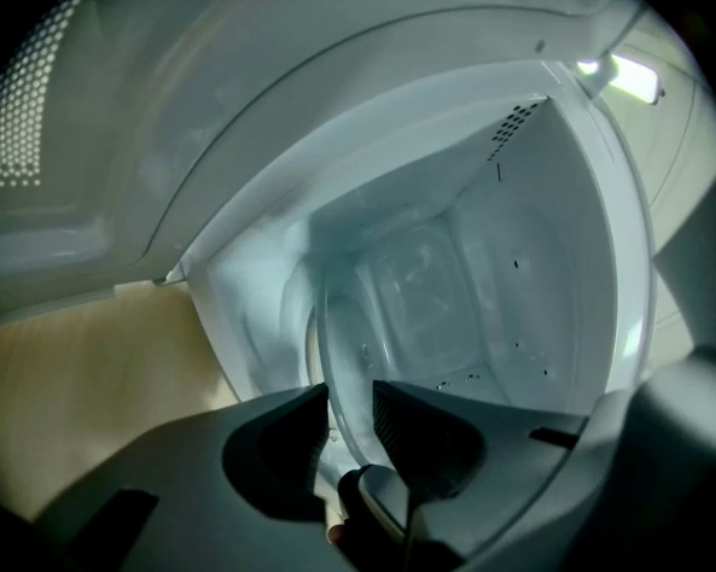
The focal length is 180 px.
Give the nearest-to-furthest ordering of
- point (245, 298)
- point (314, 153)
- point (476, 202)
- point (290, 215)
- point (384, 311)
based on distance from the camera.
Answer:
point (314, 153) < point (290, 215) < point (245, 298) < point (476, 202) < point (384, 311)

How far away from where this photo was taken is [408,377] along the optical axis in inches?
13.50

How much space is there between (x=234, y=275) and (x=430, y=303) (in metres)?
0.302

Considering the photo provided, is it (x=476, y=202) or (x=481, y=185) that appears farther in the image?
(x=476, y=202)

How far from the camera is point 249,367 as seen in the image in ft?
0.291

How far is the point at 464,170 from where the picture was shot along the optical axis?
108 mm

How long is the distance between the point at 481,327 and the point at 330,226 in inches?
11.47

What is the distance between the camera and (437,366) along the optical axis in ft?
1.070

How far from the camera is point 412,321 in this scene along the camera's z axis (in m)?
0.330

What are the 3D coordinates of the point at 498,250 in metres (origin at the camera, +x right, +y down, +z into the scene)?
(0.157, -0.041, 0.176)

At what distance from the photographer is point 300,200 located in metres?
0.073

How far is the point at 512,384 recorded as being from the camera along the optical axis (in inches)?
7.83

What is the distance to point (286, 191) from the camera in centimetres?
6.3

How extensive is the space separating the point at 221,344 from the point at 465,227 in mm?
281

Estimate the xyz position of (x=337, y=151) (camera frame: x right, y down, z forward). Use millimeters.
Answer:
(-6, -45, 52)

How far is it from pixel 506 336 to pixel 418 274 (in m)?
0.170

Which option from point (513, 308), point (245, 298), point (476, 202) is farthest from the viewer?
point (513, 308)

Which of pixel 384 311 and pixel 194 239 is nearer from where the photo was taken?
pixel 194 239

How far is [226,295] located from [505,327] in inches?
12.31

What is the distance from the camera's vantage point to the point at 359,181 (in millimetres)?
74

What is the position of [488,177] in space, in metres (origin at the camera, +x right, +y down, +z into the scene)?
(0.097, -0.081, 0.109)

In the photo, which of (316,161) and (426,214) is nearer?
(316,161)

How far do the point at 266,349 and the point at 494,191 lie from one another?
0.201m
